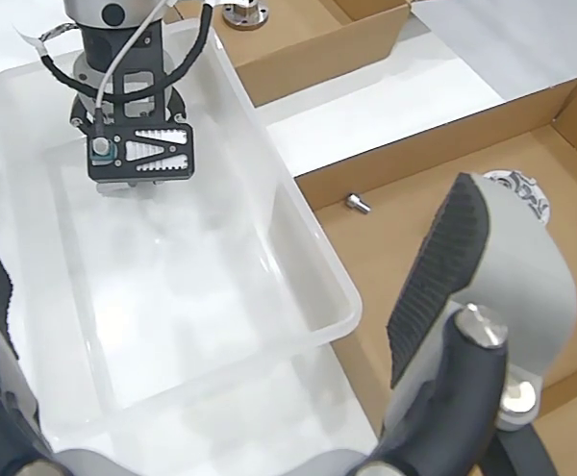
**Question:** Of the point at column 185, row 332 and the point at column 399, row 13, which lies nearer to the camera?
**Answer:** the point at column 185, row 332

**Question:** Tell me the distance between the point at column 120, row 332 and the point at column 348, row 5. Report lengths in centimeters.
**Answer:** 43.1 centimeters

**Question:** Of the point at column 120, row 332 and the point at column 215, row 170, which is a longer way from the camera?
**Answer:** the point at column 215, row 170

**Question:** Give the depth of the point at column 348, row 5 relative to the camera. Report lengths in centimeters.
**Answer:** 52.3 centimeters

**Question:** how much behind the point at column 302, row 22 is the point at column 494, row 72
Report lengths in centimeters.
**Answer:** 88.8 centimeters

